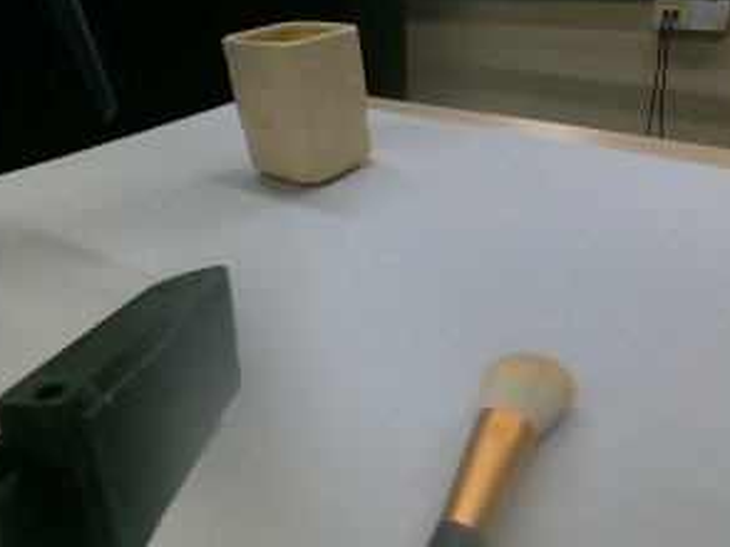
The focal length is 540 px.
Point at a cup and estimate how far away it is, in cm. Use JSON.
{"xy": [294, 60], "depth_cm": 36.9}
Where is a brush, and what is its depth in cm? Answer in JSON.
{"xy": [527, 384], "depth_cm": 20.3}
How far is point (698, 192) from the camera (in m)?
0.378
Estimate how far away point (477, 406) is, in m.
0.221
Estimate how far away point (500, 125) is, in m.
0.583
